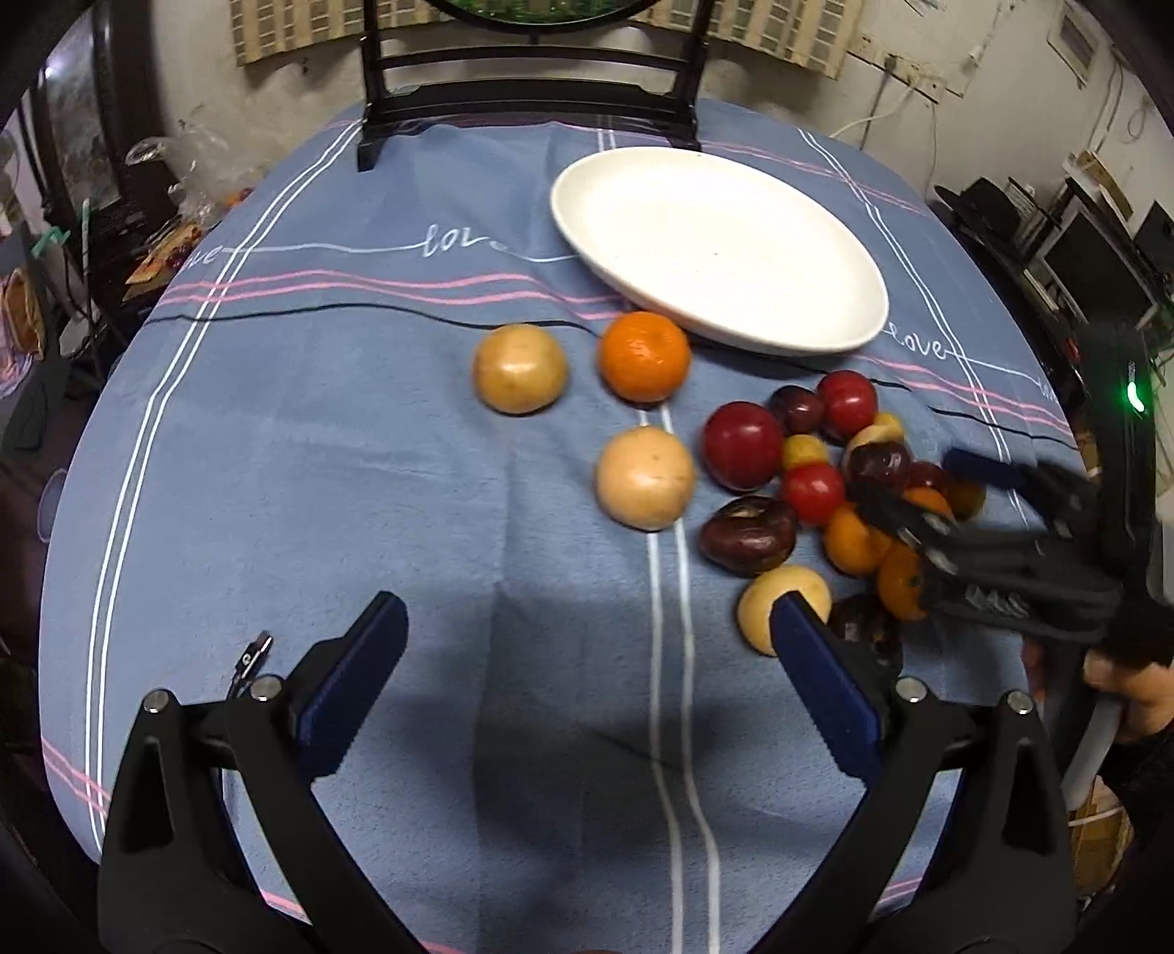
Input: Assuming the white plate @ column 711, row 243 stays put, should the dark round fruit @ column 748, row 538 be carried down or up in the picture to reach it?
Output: Up
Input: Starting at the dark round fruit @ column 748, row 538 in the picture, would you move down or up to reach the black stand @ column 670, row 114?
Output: Up
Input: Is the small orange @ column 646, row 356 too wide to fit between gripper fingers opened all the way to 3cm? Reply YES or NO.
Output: YES
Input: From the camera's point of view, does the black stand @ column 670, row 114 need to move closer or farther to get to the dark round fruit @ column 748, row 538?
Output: Closer
